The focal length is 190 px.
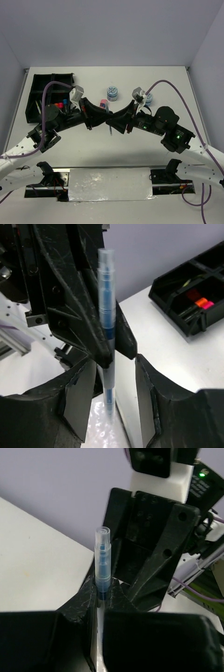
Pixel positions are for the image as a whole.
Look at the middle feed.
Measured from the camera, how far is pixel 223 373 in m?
0.426

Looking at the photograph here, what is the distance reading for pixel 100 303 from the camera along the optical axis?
115 millimetres

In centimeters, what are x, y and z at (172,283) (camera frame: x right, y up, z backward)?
(21.9, 18.9, -65.8)

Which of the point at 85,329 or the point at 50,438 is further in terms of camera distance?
the point at 85,329

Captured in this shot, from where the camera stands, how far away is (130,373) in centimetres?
53.5

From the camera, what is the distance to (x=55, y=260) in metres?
0.130

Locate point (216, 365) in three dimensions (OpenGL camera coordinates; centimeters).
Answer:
(25.7, -7.2, -44.4)

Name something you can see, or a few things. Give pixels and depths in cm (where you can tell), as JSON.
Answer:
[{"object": "tray", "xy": [213, 268]}, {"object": "orange cap", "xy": [200, 303], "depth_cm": 56.2}, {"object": "pen", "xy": [106, 292], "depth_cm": 10.9}]

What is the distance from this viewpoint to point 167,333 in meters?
0.572

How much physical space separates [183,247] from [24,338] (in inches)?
29.94

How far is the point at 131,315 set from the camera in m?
0.691

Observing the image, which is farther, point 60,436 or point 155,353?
point 155,353

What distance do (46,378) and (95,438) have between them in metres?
0.295

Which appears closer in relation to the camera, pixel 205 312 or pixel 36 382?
pixel 205 312

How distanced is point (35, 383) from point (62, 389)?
2.148 ft

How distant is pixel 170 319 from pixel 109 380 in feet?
1.652

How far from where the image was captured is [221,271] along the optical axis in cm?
53.3

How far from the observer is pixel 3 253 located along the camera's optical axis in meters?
0.213
